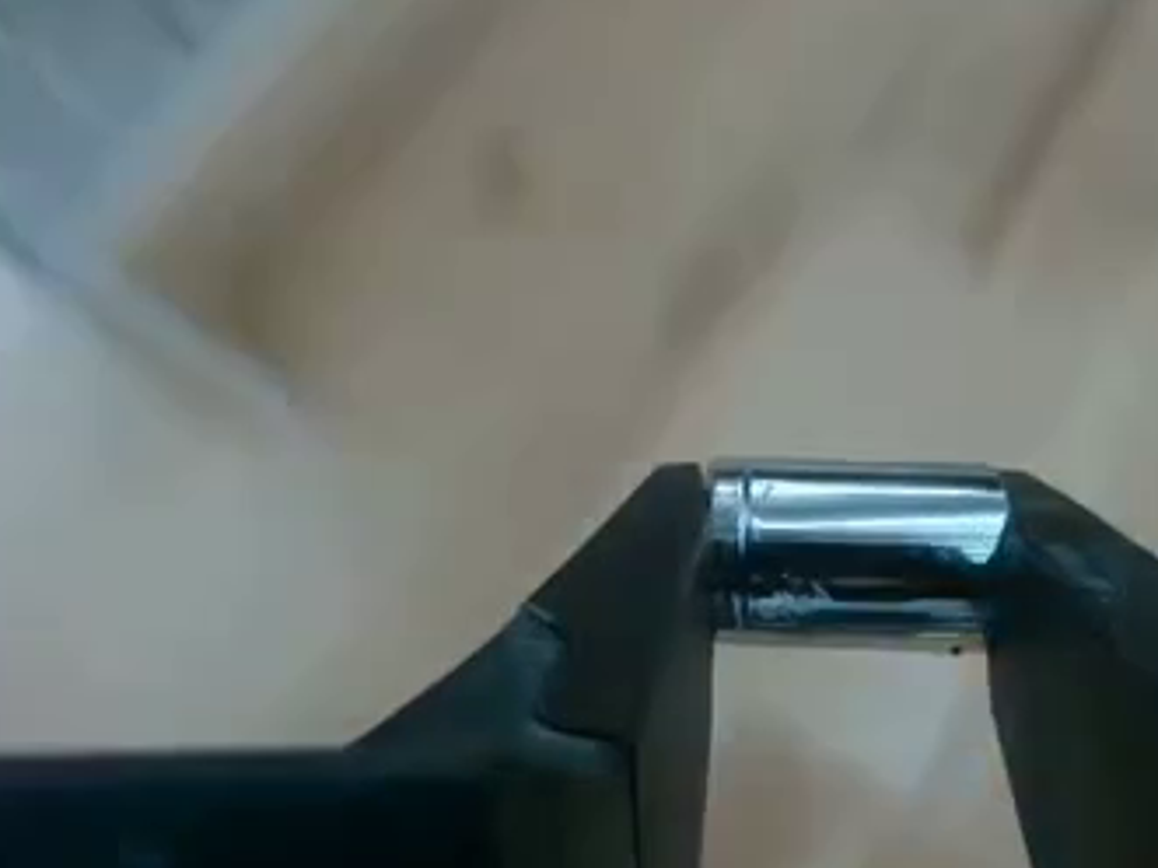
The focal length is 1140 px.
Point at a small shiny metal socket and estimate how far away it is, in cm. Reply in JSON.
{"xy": [855, 547], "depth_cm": 9.7}
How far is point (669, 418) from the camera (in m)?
0.288
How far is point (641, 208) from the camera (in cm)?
31.1
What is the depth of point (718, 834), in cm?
25.1
